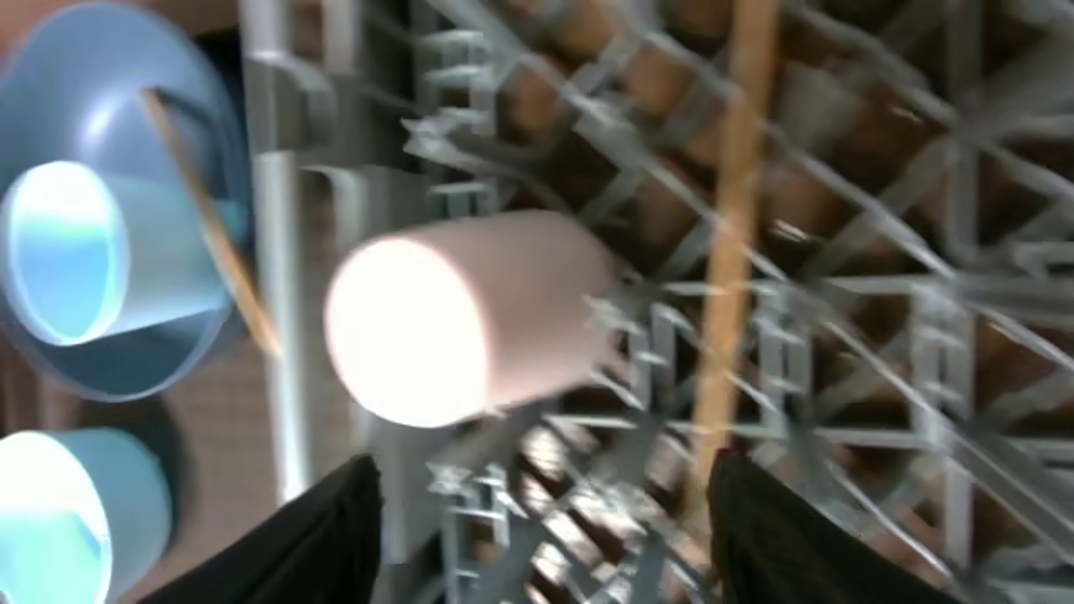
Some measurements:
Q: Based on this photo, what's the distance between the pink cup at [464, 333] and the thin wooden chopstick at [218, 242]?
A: 16.1 cm
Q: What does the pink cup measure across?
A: 6.0 cm
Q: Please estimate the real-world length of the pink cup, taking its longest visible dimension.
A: 10.3 cm
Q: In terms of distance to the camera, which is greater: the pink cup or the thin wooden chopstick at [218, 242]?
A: The thin wooden chopstick
